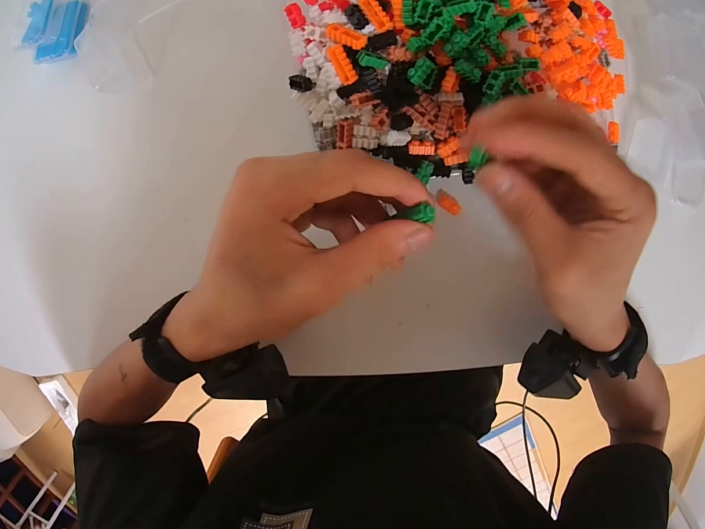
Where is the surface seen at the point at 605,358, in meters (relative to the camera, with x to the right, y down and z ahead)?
(0.160, 0.059, 0.177)

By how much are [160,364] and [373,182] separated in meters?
0.155

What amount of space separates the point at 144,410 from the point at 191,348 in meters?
0.138

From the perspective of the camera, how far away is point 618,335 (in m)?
0.159

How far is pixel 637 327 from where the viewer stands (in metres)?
0.164

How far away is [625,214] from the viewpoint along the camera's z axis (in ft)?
0.390

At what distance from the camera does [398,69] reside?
16.0 centimetres

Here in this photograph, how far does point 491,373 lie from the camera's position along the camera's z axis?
0.392 metres

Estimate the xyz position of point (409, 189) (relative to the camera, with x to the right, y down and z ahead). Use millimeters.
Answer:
(24, -32, 149)

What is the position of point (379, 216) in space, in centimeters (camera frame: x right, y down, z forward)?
(1.4, -2.4, 17.6)

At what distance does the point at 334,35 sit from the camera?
15.0 cm

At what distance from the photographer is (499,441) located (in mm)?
1176

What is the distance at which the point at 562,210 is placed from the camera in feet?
0.545

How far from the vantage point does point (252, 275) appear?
0.461 ft
